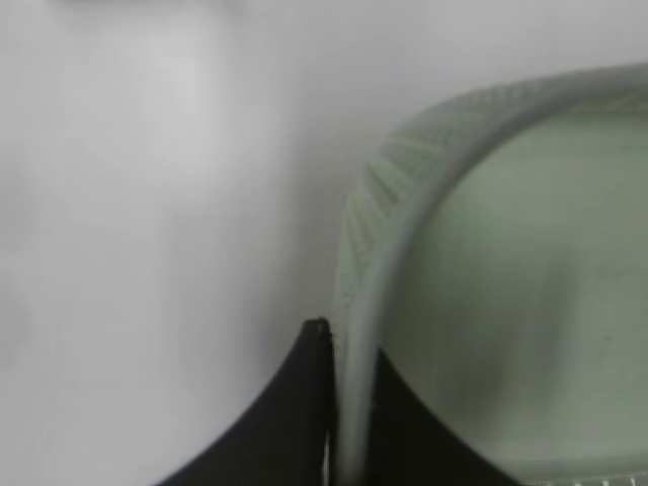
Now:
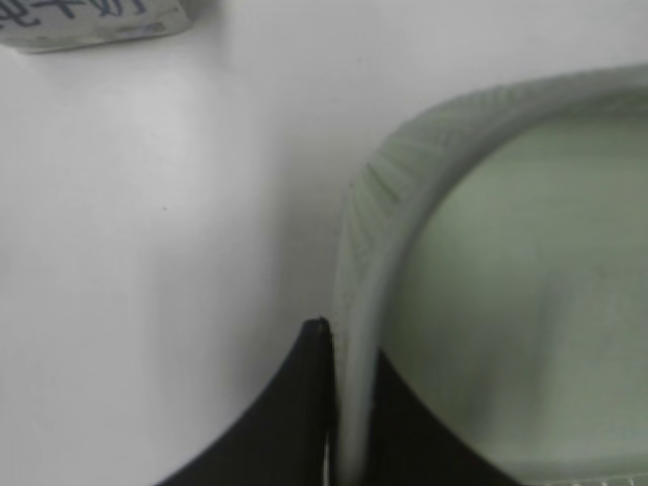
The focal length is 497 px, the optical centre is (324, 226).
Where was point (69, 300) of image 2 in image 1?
[84, 251]
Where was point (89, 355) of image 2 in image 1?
[105, 304]
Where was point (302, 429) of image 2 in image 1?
on the gripper
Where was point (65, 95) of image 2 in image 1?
[73, 48]
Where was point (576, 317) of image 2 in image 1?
[576, 270]
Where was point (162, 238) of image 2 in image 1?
[172, 192]
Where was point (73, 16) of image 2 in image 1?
out of view
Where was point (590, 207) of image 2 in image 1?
[595, 161]
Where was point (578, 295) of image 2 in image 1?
[579, 248]
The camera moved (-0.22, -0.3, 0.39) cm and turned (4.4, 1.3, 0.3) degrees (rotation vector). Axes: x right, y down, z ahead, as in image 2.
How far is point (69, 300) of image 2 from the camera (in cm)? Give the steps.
Match in image 1: (84, 251)
Lens distortion: small
Without the rotation = (84, 251) rotated by (-4.4, -1.3, -0.3) degrees = (68, 291)
Disparity in y = 291 − 300 = -9 px, too small to triangulate
Estimated depth ≈ 20.1 cm
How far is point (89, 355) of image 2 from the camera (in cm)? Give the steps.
Match in image 1: (105, 304)
Lens distortion: small
Without the rotation = (105, 304) rotated by (-4.4, -1.3, -0.3) degrees = (88, 346)
Disparity in y = 346 − 355 = -9 px, too small to triangulate
Estimated depth ≈ 20.6 cm
